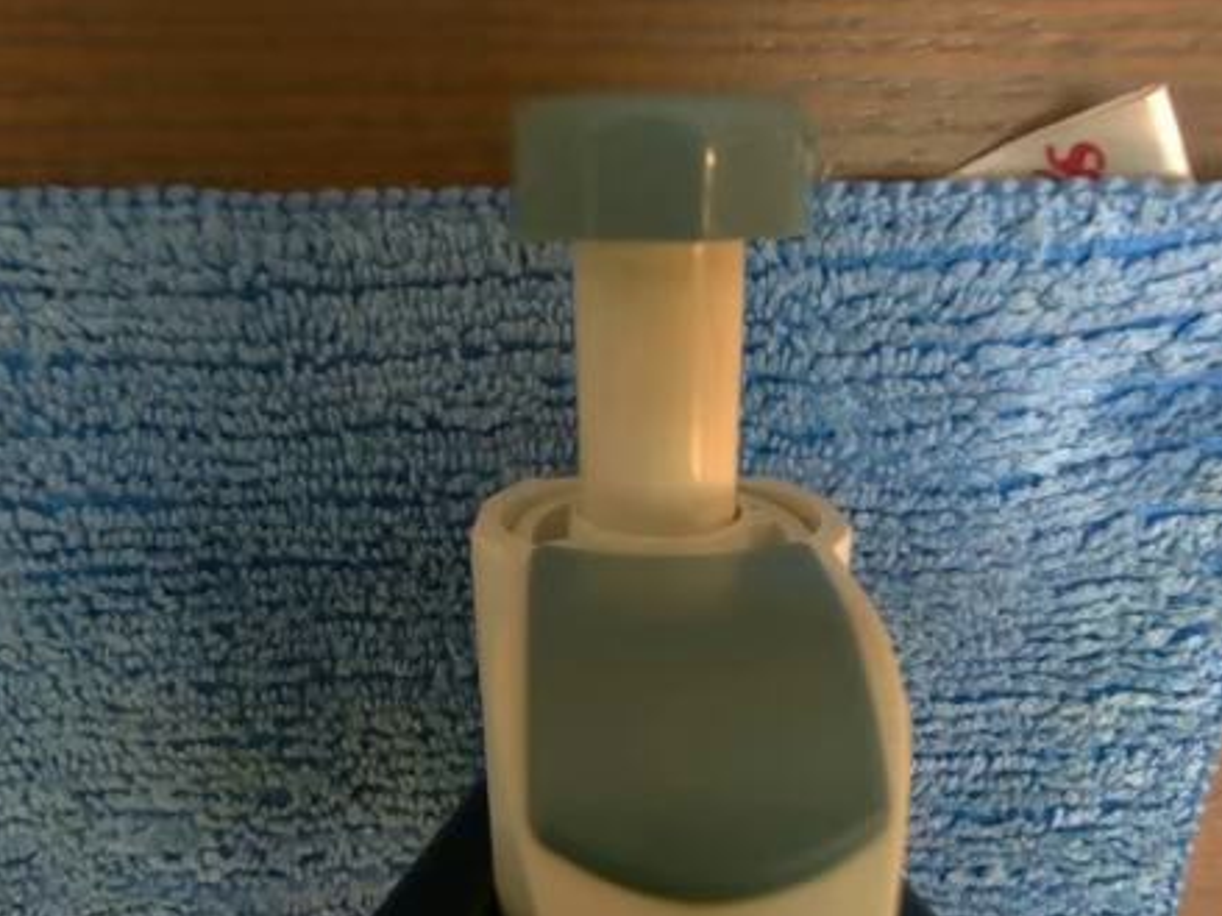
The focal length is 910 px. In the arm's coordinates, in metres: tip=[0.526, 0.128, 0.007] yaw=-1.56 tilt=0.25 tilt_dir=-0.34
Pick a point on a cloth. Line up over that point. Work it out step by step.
Cloth: at (115, 549)
Going straight down, the gripper lands at: (624, 776)
Offset right in the image: about -0.056 m
Offset up in the image: about 0.029 m
Image right, in the arm's axes = (cos(yaw), sin(yaw)) = (cos(-1.56), sin(-1.56)) = (0.011, -1.000)
Image up, in the arm's axes = (-sin(yaw), cos(yaw)) = (1.000, 0.011)
Move = offset right * image right + offset up * image up = -0.056 * (0.011, -1.000) + 0.029 * (1.000, 0.011) = (0.028, 0.056) m
New position = tip + move = (0.526, 0.128) + (0.028, 0.056) = (0.554, 0.184) m
Distance to move = sqrt(0.028^2 + 0.056^2) = 0.063 m
Lined up before moving (within 0.02 m)? 0.063 >= 0.02, so no
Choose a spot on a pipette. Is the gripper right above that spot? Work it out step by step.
Pipette: at (694, 722)
Going straight down, the gripper lands at: (624, 776)
Offset right in the image: about 0.003 m
Offset up in the image: about 0.029 m
Image right, in the arm's axes = (cos(yaw), sin(yaw)) = (cos(-1.56), sin(-1.56)) = (0.011, -1.000)
Image up, in the arm's axes = (-sin(yaw), cos(yaw)) = (1.000, 0.011)
Move = offset right * image right + offset up * image up = 0.003 * (0.011, -1.000) + 0.029 * (1.000, 0.011) = (0.029, -0.003) m
New position = tip + move = (0.526, 0.128) + (0.029, -0.003) = (0.555, 0.125) m
Distance to move = sqrt(0.029^2 + (-0.003)^2) = 0.029 m
Lined up (within 0.02 m)? 0.029 >= 0.02, so no
